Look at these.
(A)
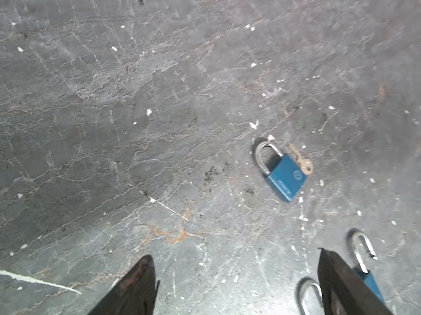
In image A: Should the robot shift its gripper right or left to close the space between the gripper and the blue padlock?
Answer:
Right
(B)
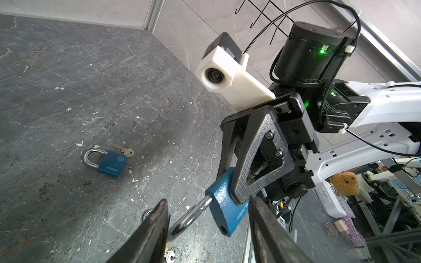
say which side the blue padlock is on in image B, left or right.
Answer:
Left
